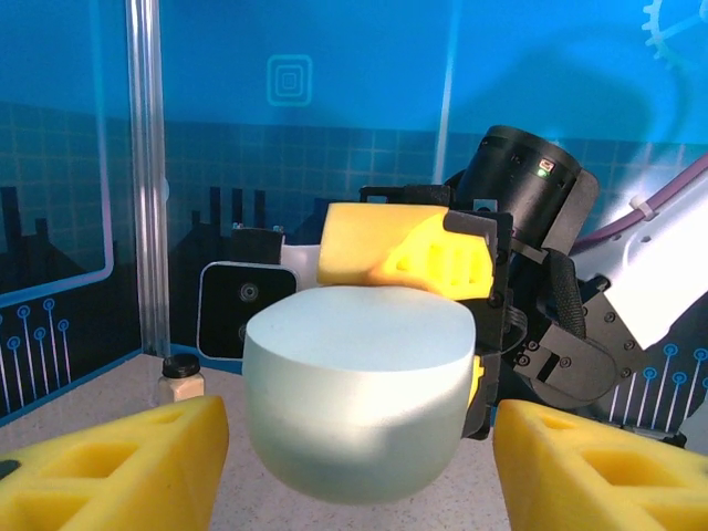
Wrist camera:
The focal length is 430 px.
Input: Tell me the depth offset from the spot at pixel 184,476 to the spot at pixel 235,181.
(A) 66.0 centimetres (B) 10.2 centimetres (C) 35.4 centimetres (D) 19.0 centimetres
Output: (A) 66.0 centimetres
Input: How much distance lies between the case near 354,387 and the spot at pixel 673,406, point to point?
(A) 144.9 centimetres (B) 73.6 centimetres
Output: (B) 73.6 centimetres
Input: Is the case near 354,387 less than 4 centimetres out from the lens?
(A) Yes (B) No
Output: (B) No
Input: I'd like the distance from the camera to the spot at pixel 480,335.
(A) 7.6 centimetres (B) 32.6 centimetres (C) 15.7 centimetres
Output: (C) 15.7 centimetres
Input: Report the depth value at the spot at pixel 180,39.
(A) 131.9 centimetres (B) 70.2 centimetres
Output: (B) 70.2 centimetres
Input: Estimate the camera's range to the spot at pixel 72,318.
(A) 66.5 centimetres (B) 32.3 centimetres
Output: (A) 66.5 centimetres
